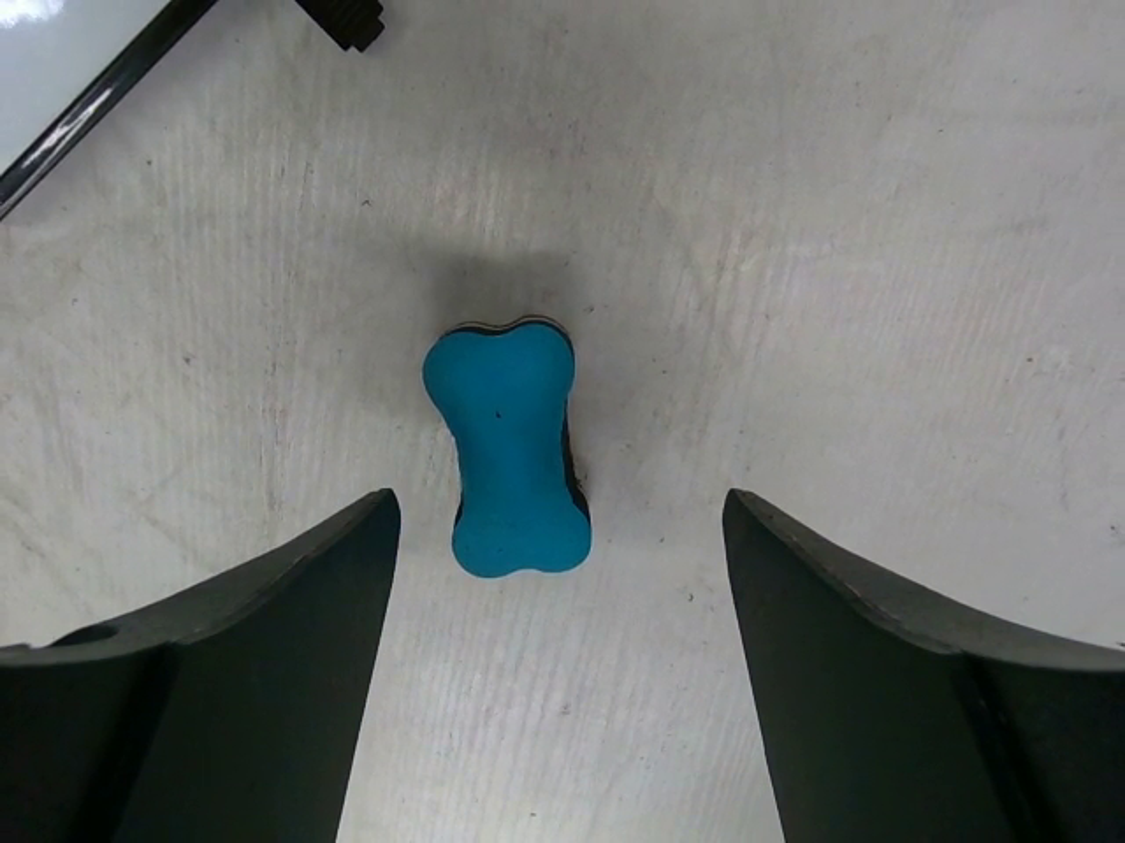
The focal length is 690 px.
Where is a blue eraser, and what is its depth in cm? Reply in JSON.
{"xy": [498, 381], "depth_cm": 17.8}
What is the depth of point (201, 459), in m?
0.206
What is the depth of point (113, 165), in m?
0.181
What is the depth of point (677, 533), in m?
0.216
